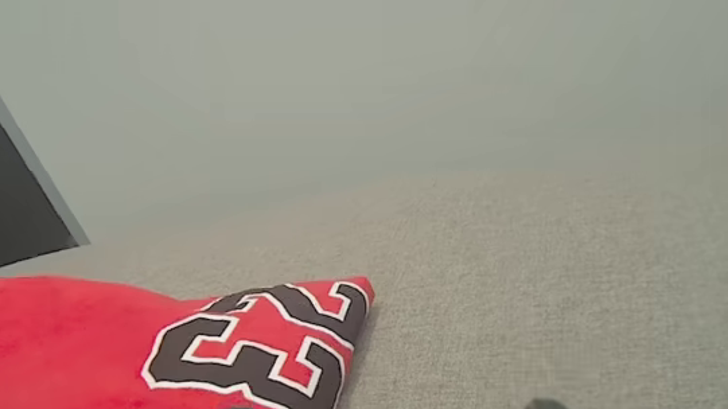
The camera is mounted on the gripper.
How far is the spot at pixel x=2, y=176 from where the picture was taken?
1.681 m

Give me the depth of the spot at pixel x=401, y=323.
0.285 m

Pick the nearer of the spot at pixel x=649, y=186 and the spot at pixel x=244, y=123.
the spot at pixel x=649, y=186

